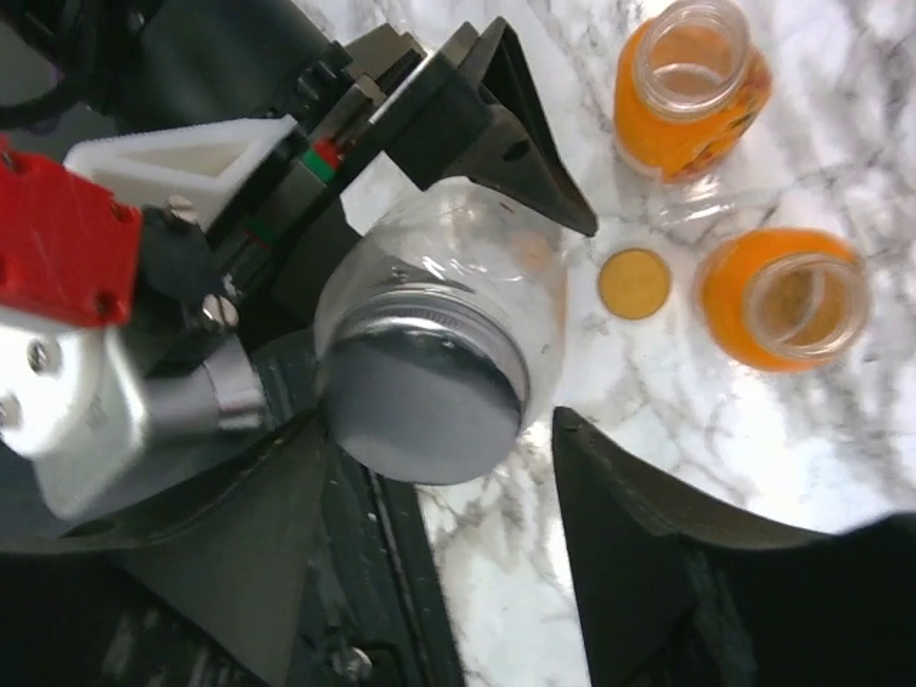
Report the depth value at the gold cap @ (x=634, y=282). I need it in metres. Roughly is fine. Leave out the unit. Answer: 0.31
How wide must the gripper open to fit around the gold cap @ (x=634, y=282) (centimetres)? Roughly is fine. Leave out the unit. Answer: 4
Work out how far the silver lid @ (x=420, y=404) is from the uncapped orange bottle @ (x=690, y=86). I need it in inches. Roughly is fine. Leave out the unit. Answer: 6
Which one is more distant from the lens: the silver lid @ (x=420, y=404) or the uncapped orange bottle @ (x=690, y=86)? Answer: uncapped orange bottle
